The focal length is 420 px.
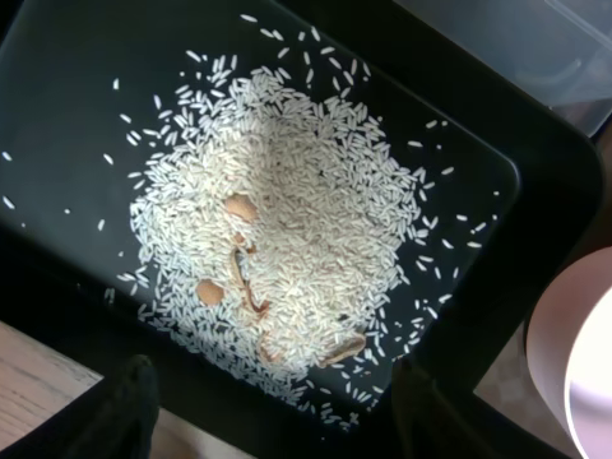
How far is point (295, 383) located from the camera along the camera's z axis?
216mm

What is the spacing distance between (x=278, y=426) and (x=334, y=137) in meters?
0.14

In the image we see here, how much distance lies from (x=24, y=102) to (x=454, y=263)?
223 millimetres

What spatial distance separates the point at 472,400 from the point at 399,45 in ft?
0.49

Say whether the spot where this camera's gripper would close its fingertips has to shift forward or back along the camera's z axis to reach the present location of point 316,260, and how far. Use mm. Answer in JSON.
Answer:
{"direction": "forward", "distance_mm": 109}

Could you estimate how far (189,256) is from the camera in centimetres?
19.9

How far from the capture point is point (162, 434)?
21.5 cm

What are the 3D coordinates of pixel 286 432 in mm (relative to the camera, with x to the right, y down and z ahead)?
(-10, 100, 203)

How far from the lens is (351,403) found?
8.74 inches

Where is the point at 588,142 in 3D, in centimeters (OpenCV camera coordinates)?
(11.1, -3.4, 17.1)

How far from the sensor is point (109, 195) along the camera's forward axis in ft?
0.63

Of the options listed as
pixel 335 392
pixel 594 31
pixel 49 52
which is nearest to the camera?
pixel 594 31

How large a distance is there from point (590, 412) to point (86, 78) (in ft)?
1.02

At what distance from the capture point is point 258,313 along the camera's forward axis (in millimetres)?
205

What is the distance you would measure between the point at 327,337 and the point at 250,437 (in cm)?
5.9

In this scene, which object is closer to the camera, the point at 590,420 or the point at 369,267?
the point at 369,267

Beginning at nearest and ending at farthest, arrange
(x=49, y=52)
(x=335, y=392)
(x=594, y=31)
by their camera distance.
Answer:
(x=594, y=31), (x=49, y=52), (x=335, y=392)

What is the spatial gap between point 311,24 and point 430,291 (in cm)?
14.3

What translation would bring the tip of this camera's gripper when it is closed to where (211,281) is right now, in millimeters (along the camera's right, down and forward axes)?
(-38, -8, 106)

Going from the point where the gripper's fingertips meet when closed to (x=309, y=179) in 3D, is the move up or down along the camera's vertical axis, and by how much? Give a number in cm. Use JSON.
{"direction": "up", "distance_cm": 5.8}

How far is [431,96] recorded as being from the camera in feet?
0.65

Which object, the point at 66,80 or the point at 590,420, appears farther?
the point at 590,420

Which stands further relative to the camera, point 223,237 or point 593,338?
point 593,338

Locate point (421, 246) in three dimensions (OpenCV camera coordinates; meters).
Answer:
(0.057, 0.009, 0.213)

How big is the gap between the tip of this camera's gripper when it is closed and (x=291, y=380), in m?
0.13

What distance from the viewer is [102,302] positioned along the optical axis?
19.8cm

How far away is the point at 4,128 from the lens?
182 millimetres
